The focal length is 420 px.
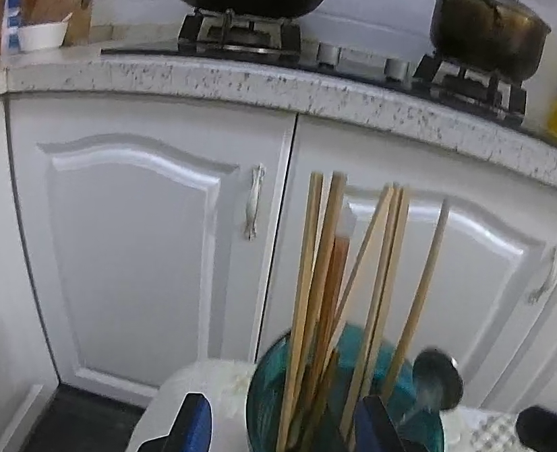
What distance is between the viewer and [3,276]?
0.610 m

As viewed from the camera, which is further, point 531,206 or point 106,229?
point 106,229

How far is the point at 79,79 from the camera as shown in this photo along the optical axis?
1.610 ft

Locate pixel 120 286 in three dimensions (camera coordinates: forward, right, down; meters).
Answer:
(0.672, -0.271, 0.096)

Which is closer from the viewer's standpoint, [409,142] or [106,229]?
[409,142]

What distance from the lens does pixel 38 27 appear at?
2.267ft

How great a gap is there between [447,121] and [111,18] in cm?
96.0

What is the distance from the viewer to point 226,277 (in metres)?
0.628

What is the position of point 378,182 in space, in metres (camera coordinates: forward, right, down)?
(0.529, 0.128, -0.059)

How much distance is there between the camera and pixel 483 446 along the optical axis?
33.5 cm

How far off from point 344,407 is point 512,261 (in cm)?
41.9

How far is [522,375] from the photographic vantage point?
632 mm

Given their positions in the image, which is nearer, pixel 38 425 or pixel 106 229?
pixel 106 229

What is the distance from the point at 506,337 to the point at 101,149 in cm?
69.7

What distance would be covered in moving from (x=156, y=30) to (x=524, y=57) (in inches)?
33.99

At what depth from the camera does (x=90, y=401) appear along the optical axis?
2.760 feet

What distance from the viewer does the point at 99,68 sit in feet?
1.579

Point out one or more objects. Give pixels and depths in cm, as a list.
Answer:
- metal spoon (434, 384): 21.6 cm
- speckled countertop (218, 77): 47.3 cm
- pot (485, 26): 59.0 cm
